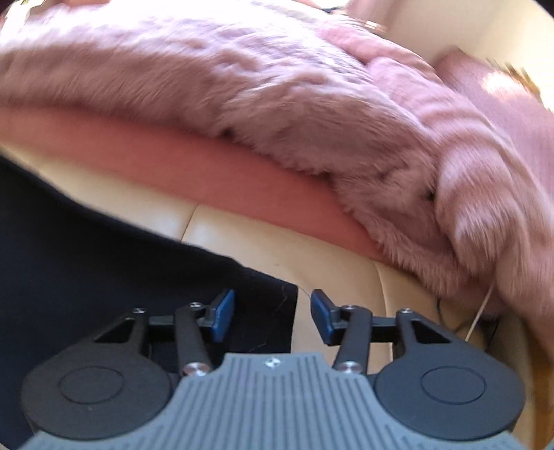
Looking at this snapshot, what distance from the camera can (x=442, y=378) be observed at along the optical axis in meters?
0.046

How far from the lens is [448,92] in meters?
0.289

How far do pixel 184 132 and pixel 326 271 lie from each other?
20.6 cm

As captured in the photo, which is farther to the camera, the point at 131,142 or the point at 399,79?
the point at 399,79

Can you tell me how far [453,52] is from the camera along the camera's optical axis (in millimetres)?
1250

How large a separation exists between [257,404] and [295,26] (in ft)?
5.196

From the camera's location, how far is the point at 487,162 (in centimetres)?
16.6

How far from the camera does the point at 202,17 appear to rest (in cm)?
57.3

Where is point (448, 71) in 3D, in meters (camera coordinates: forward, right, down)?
(1.288, 1.250, -1.161)

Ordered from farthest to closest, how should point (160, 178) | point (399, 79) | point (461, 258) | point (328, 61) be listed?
point (328, 61) > point (399, 79) > point (160, 178) > point (461, 258)

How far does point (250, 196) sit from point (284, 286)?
0.377 ft

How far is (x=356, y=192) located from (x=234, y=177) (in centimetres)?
12.5

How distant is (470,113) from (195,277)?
0.335 m

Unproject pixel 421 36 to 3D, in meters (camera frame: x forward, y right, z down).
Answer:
(1.304, 1.117, -1.497)

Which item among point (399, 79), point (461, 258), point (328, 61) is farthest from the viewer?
point (328, 61)

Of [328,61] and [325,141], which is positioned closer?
[325,141]

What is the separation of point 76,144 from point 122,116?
6.2 centimetres

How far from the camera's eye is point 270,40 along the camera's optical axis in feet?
1.771

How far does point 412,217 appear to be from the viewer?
227 mm

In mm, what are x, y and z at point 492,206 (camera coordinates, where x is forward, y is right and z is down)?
(150, 171, -20)

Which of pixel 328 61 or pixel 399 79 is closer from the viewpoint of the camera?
pixel 399 79

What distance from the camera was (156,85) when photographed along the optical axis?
8.24 inches

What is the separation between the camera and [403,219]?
233mm
